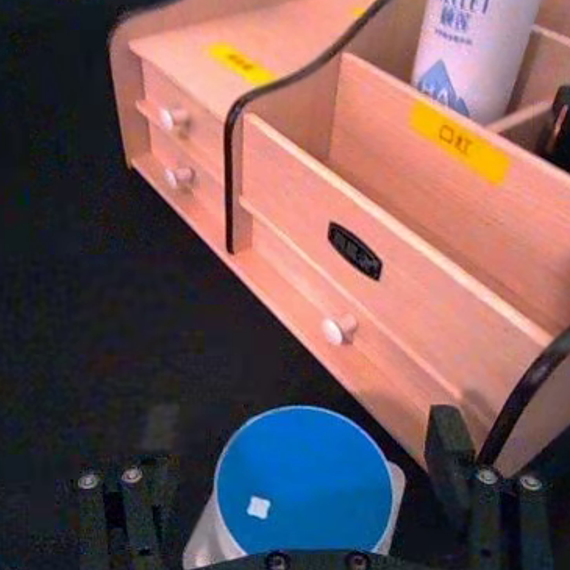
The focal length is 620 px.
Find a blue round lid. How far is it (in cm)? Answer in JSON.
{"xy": [302, 483], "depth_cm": 18.3}
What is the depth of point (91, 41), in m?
0.527
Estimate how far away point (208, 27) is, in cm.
35.8
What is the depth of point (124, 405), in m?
0.263
